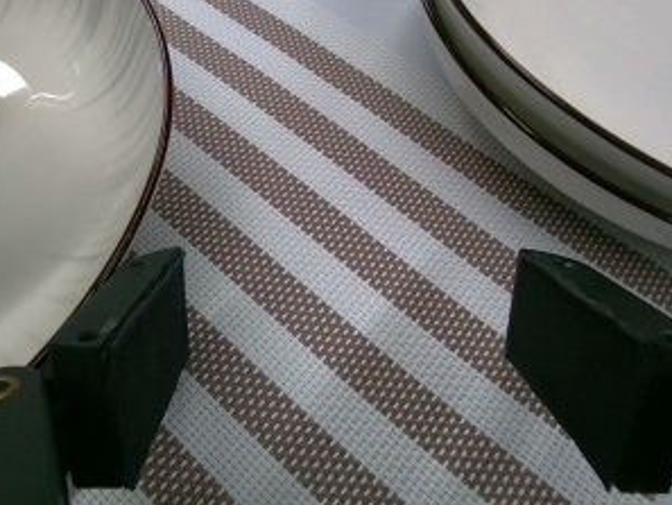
How far is point x=188, y=118 from me, looking through this camera (millimetres)? No need to be exact. Tell me briefly.
142 millimeters or so.
I need to know if the large plate at pixel x=618, y=107 is closer than 100 millimeters to the camera.
No
closer one? point x=53, y=175 / point x=426, y=41
Answer in a sentence.
Point x=53, y=175 is closest.
